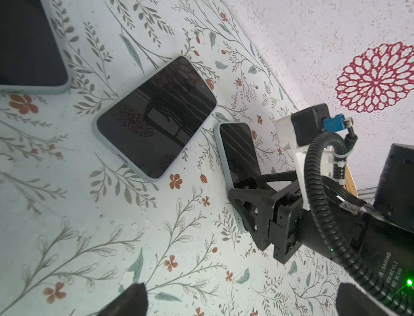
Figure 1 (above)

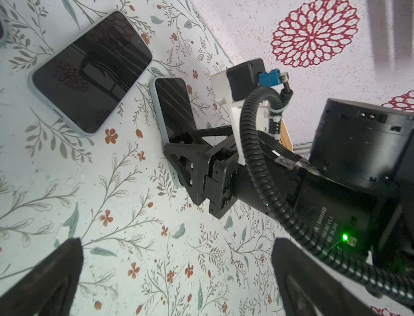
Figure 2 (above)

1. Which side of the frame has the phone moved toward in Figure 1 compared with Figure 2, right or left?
right
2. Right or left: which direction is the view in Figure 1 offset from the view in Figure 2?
left
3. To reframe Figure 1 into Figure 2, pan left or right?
right
